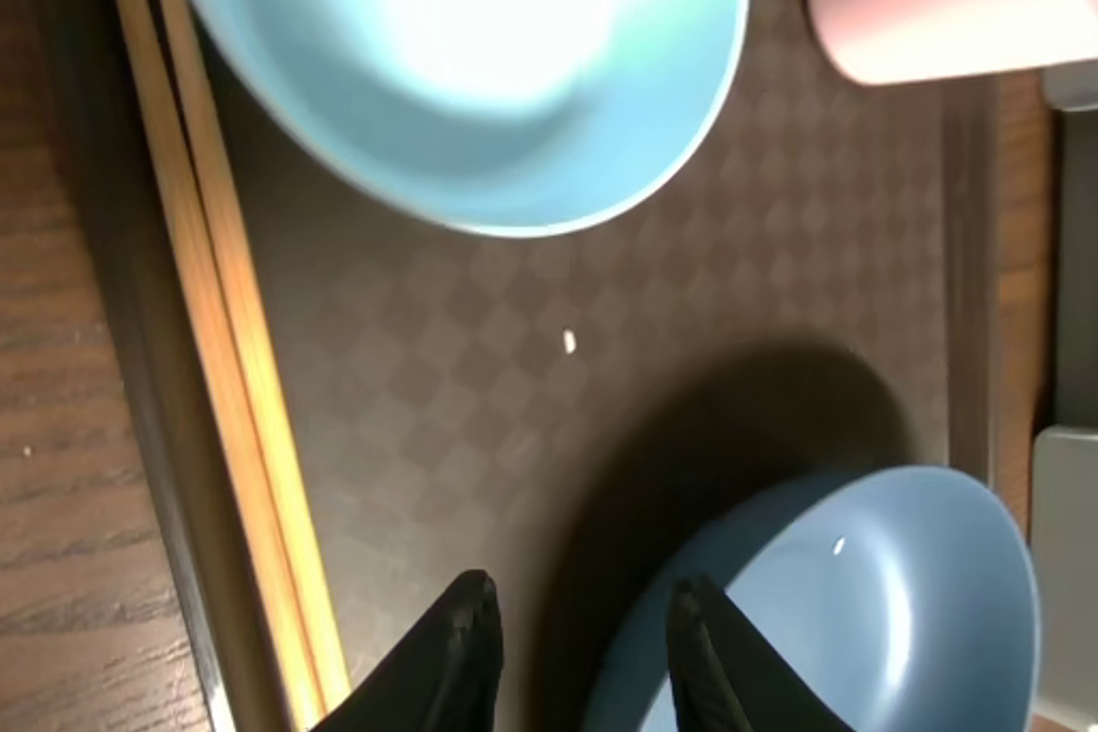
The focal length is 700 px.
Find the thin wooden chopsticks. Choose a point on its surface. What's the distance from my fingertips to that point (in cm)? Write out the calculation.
Where the fingertips would meet: pixel (580, 609), depth ≈ 9.5 cm
Thin wooden chopsticks: pixel (221, 362), depth ≈ 15.5 cm
Ahead = object depth − fingertip depth = 15.5 − 9.5 = 6.0 cm
Right of the fingertips ≈ -8.1 cm
Down from the fingertips ≈ -3.4 cm
Total distance = √(ahead² + right² + down²) = √(6.0² + (-8.1)² + (-3.4)²) = 10.6 cm
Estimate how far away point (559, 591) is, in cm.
21.1
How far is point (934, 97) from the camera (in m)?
0.272
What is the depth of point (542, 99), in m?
0.185
